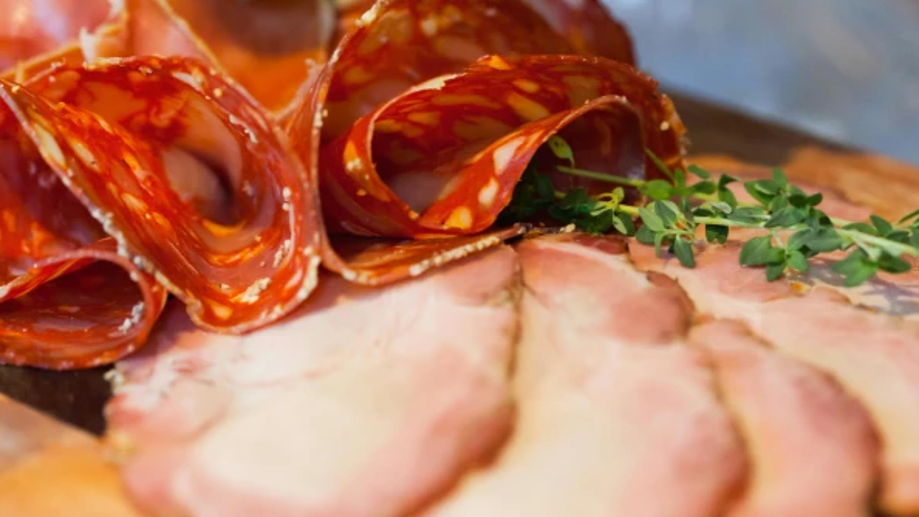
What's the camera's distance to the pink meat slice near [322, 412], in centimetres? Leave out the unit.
25.4
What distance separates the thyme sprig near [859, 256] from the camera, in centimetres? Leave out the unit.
27.8
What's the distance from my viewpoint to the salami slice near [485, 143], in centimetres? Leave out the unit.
31.1
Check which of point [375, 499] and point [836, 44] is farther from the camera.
point [836, 44]
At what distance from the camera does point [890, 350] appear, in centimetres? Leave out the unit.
26.5
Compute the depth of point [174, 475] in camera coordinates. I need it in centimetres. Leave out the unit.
24.8
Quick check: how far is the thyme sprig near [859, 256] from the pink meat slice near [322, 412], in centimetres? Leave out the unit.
8.3
